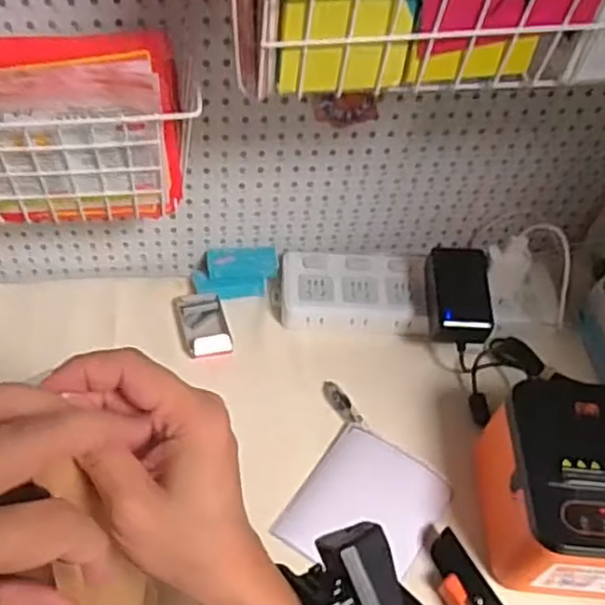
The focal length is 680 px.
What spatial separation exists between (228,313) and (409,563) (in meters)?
0.288

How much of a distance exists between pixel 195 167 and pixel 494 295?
11.74 inches

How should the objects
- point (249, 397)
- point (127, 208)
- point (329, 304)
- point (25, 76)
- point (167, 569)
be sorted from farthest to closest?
point (329, 304) > point (249, 397) > point (127, 208) > point (25, 76) > point (167, 569)

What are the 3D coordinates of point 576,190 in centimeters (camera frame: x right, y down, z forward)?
(25.8, -10.0, 72.4)

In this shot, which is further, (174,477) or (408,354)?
(408,354)

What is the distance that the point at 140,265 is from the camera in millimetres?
691

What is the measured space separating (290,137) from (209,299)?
0.543 ft

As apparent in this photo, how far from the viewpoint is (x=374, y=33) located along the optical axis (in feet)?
1.371

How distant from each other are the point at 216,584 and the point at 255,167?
42.9cm

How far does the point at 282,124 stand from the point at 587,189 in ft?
1.034

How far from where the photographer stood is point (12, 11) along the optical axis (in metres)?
0.502

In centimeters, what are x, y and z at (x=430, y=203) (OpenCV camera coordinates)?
(11.8, -8.9, 70.3)

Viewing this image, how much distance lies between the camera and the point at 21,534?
0.189 meters

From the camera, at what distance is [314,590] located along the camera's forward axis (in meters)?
0.307

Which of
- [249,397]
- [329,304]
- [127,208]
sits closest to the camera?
[127,208]

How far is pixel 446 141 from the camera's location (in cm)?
65.2

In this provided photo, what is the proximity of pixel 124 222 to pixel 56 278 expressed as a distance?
0.100m

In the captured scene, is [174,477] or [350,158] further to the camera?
[350,158]

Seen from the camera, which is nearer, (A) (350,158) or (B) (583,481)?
(B) (583,481)

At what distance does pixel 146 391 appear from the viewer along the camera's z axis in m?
0.286

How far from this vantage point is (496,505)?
532 millimetres

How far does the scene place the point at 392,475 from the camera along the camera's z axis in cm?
55.0

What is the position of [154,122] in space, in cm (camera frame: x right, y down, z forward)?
(-10.3, -11.8, 47.4)
